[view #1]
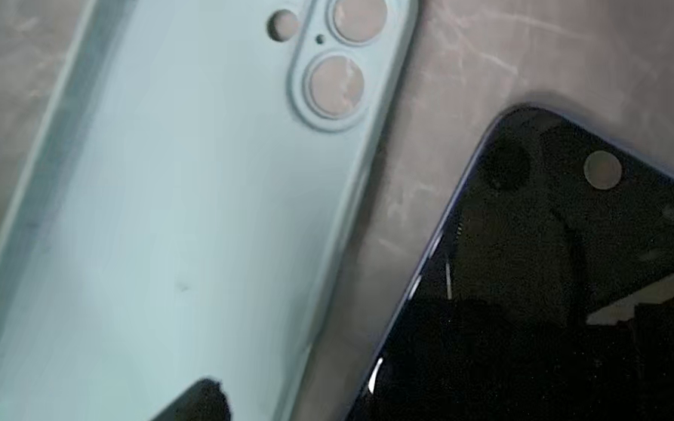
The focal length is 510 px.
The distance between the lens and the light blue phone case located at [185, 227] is 13.5 cm.
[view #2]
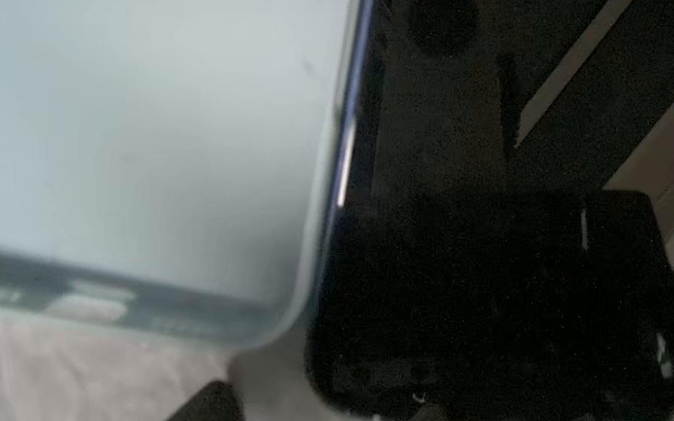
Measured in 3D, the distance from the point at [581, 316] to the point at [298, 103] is 6.5 cm.
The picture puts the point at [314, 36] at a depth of 8.6 cm.
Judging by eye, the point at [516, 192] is 8.9 cm from the camera.
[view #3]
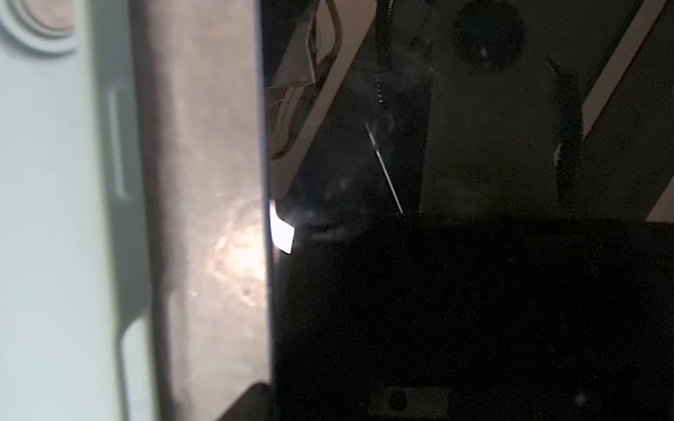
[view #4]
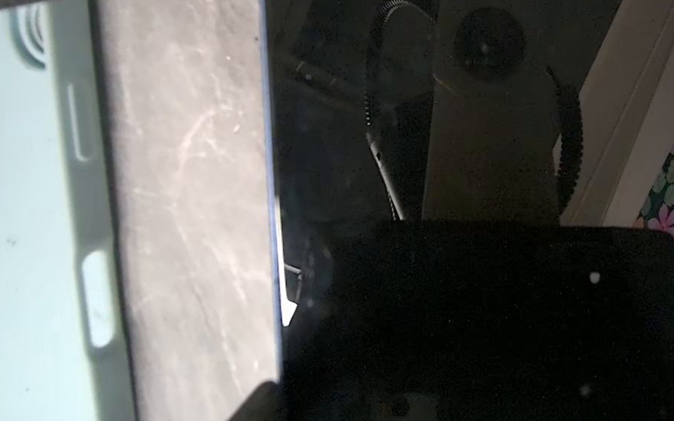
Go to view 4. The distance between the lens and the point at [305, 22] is 10.2 cm.
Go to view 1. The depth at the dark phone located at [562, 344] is 11.1 cm.
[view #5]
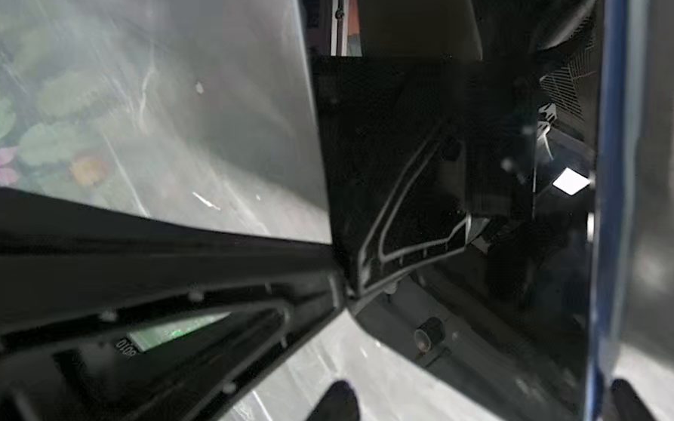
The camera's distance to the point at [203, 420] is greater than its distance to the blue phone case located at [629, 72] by 6.0 cm.
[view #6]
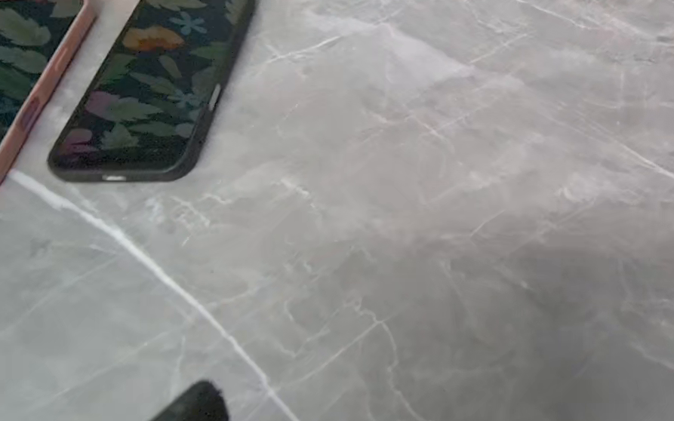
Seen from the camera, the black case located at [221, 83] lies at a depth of 31.8 cm.
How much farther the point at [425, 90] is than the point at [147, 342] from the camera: 4.1 cm.
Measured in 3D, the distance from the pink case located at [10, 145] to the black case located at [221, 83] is 10.6 cm.
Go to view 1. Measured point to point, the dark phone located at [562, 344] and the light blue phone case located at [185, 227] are 9.1 cm apart.
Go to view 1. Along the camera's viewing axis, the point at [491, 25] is 11.2 cm out.
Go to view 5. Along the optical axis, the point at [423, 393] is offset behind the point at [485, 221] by 6.9 cm.
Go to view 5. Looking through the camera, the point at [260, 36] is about 14.5 cm away.
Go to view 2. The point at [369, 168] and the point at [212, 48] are 3.2 cm apart.
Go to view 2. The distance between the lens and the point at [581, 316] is 9.4 cm.
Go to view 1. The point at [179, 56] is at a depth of 13.3 cm.
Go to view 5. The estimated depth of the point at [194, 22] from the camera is 16.9 cm.
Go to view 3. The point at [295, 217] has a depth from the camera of 9.3 cm.
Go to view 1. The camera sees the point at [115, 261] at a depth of 14.0 cm.
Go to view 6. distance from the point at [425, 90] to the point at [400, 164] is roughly 5.3 cm
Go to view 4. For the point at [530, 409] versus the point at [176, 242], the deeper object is the point at [176, 242].
